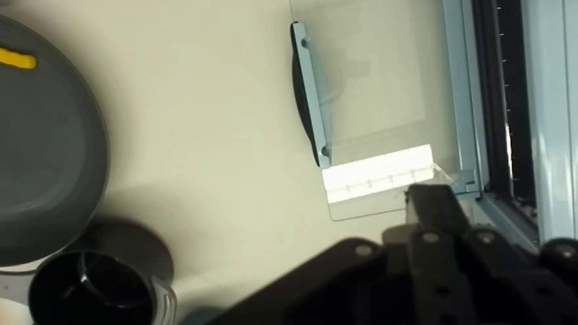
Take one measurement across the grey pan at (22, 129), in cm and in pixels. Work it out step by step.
Physical size ≈ 23.6 cm
Opposite edges: (11, 20), (11, 264)
Size in the image = 264 − 20 = 244 px
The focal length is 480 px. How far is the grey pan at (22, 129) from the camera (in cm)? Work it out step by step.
Distance from the camera = focal length × physical size / size in the image = 480 × 23.6 / 244 = 46.4 cm
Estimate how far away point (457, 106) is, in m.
0.458
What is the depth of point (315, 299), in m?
0.102
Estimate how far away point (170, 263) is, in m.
0.512
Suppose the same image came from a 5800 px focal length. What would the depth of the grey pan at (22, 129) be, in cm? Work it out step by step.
Distance from the camera = focal length × physical size / size in the image = 5800 × 23.6 / 244 = 561.0 cm
